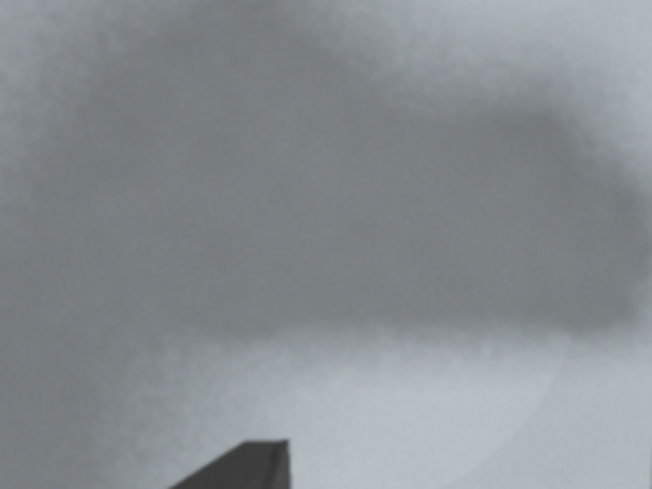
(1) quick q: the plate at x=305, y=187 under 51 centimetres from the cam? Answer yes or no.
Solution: Yes
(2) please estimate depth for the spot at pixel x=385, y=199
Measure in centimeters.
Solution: About 21.6 centimetres
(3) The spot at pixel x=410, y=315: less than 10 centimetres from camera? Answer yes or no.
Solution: No
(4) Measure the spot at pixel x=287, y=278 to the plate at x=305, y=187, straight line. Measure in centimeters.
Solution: About 2.3 centimetres
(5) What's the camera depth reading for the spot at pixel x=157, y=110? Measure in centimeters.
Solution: About 21.7 centimetres
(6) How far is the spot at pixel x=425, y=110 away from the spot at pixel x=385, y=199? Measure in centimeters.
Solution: About 2.3 centimetres
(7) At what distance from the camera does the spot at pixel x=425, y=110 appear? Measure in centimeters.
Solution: About 21.2 centimetres
